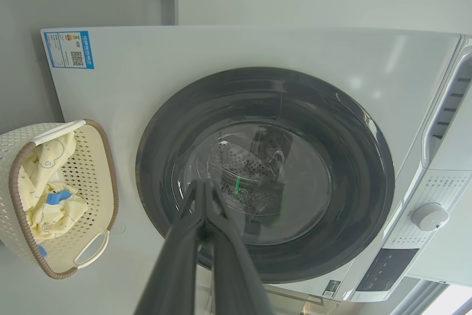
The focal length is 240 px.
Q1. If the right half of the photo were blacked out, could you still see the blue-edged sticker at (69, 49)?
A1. yes

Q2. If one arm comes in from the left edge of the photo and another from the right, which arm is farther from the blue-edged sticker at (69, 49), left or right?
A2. right

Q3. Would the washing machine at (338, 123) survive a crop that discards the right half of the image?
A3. no

